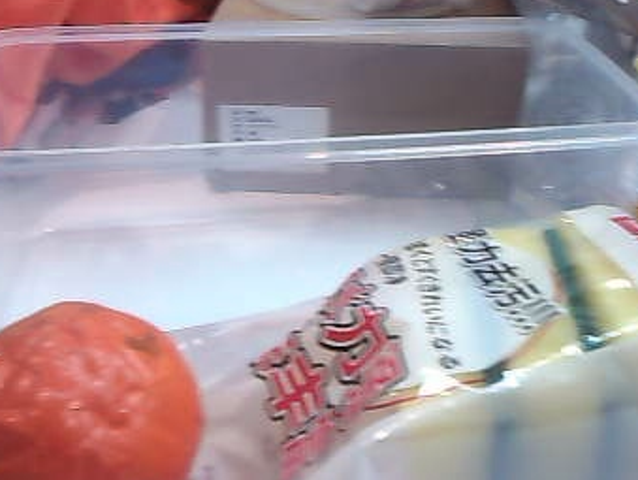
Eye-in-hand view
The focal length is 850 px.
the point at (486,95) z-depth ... 44.1 centimetres.
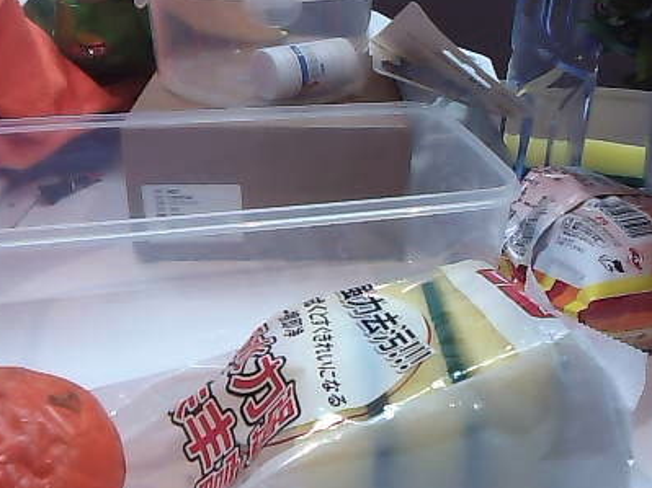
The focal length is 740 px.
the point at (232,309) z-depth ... 34.0 centimetres.
